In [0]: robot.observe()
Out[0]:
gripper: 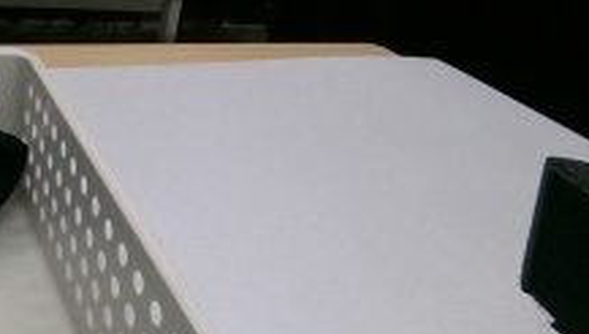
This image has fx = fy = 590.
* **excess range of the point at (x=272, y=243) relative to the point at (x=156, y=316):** 0.17 meters
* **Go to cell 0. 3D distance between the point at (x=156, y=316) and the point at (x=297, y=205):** 0.22 meters
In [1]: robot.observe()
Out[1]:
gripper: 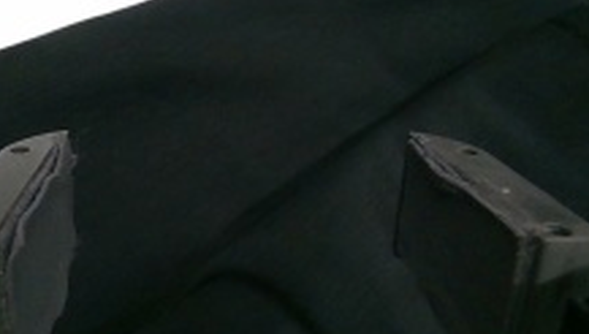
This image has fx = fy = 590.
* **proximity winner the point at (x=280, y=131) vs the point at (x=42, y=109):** The point at (x=42, y=109)
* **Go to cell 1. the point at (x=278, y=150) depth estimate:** 0.18 meters
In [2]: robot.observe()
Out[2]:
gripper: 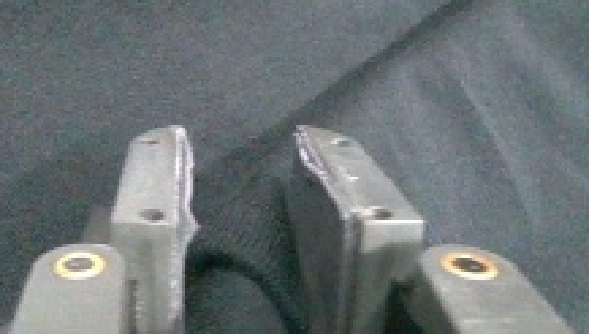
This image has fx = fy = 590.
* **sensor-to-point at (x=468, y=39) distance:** 0.18 meters
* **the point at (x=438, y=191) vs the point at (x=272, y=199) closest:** The point at (x=272, y=199)
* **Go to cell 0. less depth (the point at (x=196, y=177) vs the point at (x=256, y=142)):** The point at (x=196, y=177)
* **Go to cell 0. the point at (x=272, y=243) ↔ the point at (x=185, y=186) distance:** 0.07 meters
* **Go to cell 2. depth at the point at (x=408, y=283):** 0.08 meters
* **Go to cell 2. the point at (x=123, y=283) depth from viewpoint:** 0.07 meters
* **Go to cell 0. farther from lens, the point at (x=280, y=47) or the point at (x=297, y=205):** The point at (x=280, y=47)
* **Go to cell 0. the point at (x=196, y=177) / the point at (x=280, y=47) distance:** 0.39 meters
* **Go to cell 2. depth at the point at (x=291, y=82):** 0.14 meters
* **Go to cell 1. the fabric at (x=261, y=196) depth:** 0.17 meters
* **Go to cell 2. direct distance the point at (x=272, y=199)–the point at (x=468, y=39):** 0.10 meters
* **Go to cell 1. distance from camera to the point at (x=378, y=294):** 0.16 meters
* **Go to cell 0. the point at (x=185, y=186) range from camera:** 0.39 meters
